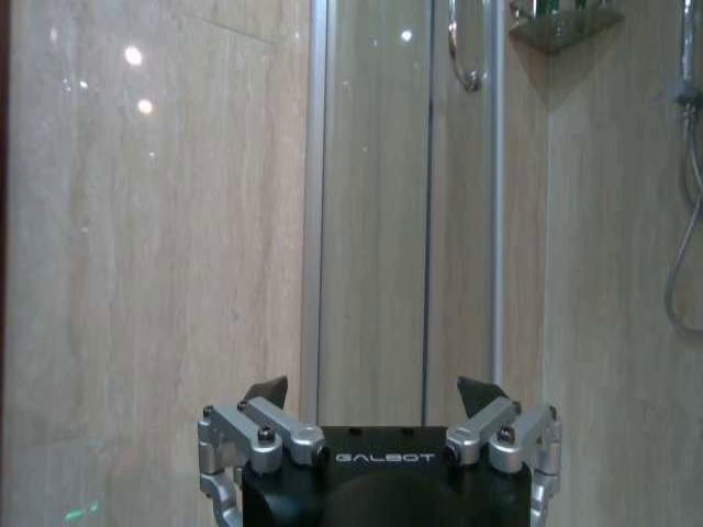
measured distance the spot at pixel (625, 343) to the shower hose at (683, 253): 0.229 m
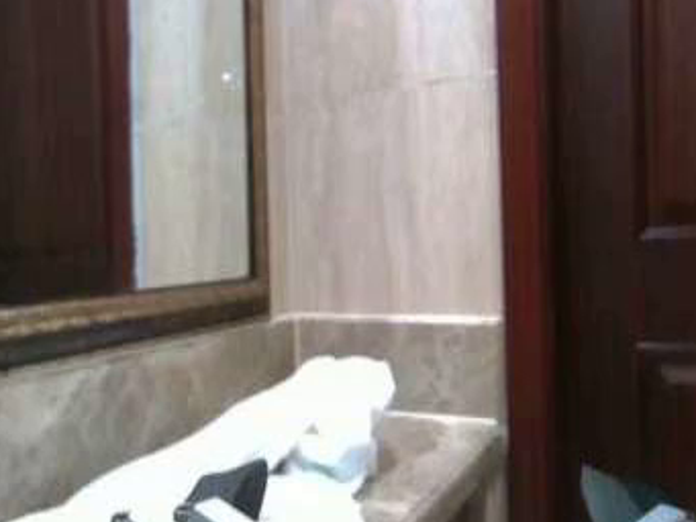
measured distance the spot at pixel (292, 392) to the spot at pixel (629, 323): 0.564 m
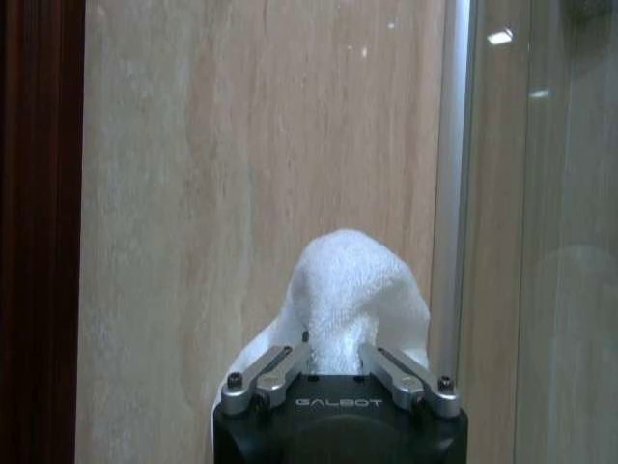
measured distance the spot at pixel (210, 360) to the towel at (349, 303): 0.201 m
